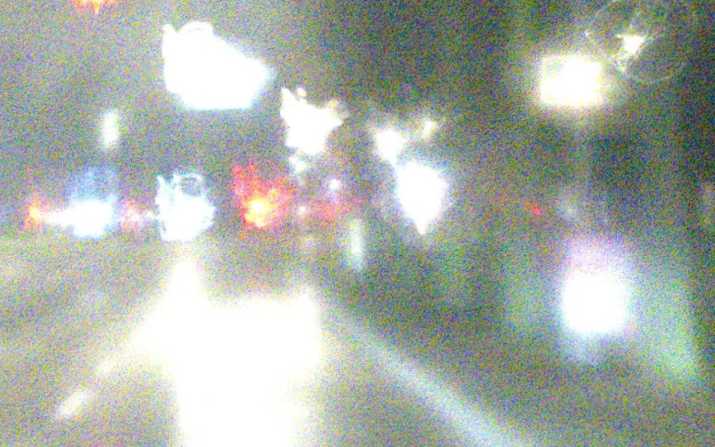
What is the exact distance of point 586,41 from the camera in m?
23.4

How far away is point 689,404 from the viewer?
60.8ft

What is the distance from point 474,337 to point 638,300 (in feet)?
24.9

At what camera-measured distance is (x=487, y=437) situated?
18306 millimetres

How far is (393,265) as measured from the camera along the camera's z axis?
190 feet

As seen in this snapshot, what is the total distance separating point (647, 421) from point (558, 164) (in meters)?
11.3

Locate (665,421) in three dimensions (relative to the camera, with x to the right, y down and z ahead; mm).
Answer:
(2033, 1302, 17216)

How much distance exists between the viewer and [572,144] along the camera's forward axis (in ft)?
76.9

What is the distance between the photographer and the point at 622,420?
17.2m

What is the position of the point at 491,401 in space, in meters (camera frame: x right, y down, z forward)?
(1.02, 1.35, 19.73)

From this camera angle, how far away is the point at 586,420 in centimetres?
1730

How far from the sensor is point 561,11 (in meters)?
28.5

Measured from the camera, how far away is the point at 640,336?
23343mm

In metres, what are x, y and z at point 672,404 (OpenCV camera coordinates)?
(2.23, 1.28, 18.50)

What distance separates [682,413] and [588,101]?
6321 millimetres
